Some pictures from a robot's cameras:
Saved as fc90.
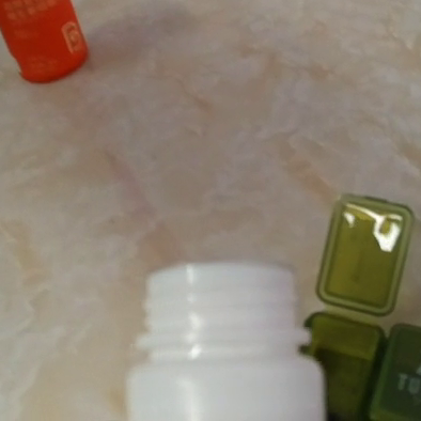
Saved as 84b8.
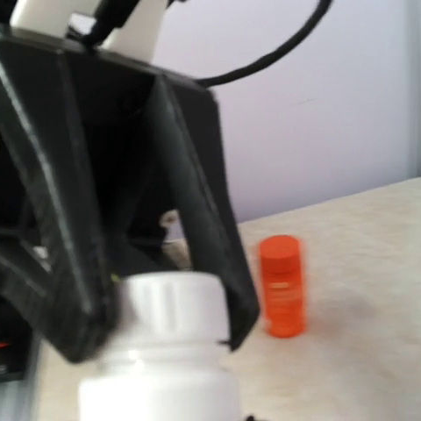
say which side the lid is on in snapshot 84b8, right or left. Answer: right
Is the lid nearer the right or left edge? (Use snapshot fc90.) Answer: right
